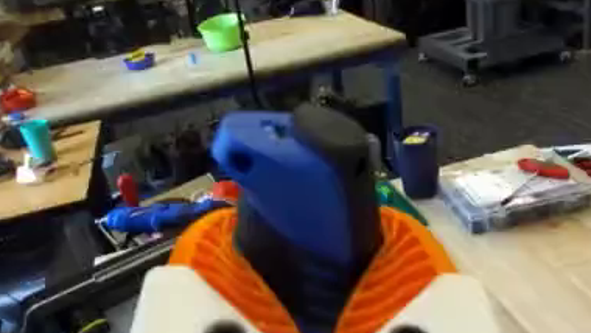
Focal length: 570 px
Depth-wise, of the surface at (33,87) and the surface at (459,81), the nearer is the surface at (33,87).
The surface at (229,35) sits 2.3 metres from the camera.
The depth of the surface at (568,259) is 0.7 metres.
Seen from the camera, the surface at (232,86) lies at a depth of 2.0 metres.
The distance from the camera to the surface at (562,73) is 3.7 metres.
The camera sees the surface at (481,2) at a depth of 3.9 metres.
